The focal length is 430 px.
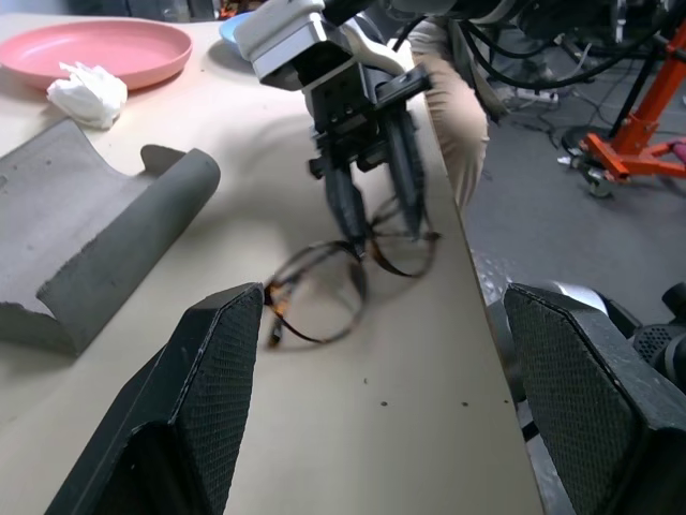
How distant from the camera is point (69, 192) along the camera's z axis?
286 mm

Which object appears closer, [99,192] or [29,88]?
[99,192]

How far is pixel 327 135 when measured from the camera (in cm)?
26.0

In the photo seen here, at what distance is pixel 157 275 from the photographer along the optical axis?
0.243 m

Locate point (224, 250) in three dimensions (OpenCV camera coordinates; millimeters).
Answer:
(-72, -5, 259)

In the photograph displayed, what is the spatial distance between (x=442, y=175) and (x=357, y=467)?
0.230m

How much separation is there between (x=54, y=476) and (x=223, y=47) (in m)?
0.532

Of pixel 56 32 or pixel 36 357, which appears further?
pixel 56 32

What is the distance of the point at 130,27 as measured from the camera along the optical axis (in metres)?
0.533

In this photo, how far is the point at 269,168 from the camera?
1.077 ft

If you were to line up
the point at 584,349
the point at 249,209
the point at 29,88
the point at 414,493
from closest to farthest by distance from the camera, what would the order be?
the point at 584,349, the point at 414,493, the point at 249,209, the point at 29,88

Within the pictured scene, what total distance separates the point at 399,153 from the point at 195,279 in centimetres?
13.7

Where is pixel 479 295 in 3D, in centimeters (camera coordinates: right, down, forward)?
(7.7, 2.1, 23.8)

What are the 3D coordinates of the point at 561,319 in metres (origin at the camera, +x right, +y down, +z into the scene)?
(0.040, 0.011, 0.077)

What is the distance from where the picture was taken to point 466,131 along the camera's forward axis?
931 millimetres

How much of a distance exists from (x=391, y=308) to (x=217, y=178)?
154 mm

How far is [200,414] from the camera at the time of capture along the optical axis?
65mm

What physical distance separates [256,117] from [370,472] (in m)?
0.331

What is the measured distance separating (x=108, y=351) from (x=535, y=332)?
194 millimetres

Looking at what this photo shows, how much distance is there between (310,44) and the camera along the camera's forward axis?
8.01 inches

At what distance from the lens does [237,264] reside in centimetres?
25.0

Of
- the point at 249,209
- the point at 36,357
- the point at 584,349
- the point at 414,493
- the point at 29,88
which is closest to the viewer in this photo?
the point at 584,349
